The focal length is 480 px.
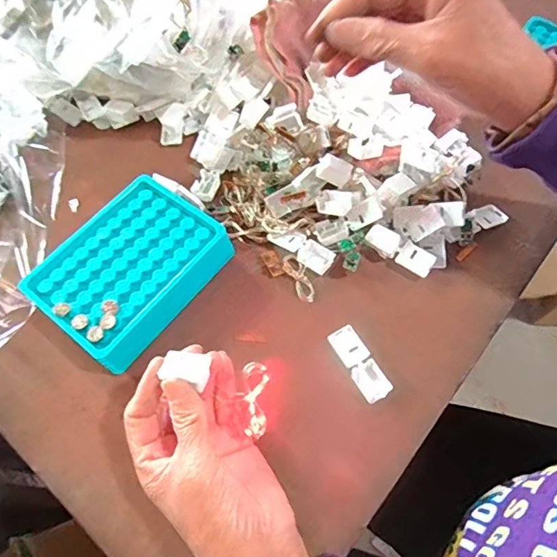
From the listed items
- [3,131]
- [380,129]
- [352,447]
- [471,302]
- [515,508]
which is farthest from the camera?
[3,131]

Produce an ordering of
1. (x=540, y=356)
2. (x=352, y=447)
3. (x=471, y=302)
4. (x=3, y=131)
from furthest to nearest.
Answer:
(x=540, y=356) → (x=3, y=131) → (x=471, y=302) → (x=352, y=447)

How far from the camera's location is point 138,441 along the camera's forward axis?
0.29 meters

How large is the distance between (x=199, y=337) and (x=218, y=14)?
0.27 meters

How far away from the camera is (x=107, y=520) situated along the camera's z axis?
312 mm

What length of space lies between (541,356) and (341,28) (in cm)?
106.6

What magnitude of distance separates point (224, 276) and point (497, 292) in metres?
0.21

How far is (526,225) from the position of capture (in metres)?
0.40

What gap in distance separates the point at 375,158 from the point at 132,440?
27.9 cm

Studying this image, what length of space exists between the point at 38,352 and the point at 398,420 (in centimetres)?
27.3

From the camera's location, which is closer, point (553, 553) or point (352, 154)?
point (553, 553)

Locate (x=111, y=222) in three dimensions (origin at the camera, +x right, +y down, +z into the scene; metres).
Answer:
(-0.133, -0.045, 0.383)

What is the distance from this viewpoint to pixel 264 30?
397 mm

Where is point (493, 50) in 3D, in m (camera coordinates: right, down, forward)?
(0.109, -0.116, 0.243)

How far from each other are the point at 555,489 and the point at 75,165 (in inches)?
17.55

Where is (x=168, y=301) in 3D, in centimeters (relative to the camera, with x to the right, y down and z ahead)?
(-8.2, 1.7, 35.5)

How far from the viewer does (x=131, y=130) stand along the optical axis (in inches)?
18.49

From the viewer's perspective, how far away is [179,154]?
45.2 cm

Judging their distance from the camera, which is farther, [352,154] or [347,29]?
[352,154]

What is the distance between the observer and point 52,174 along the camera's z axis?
41.8cm

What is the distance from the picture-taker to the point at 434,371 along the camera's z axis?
345 mm

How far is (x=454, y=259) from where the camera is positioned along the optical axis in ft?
1.27

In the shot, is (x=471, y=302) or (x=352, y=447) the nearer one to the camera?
(x=352, y=447)
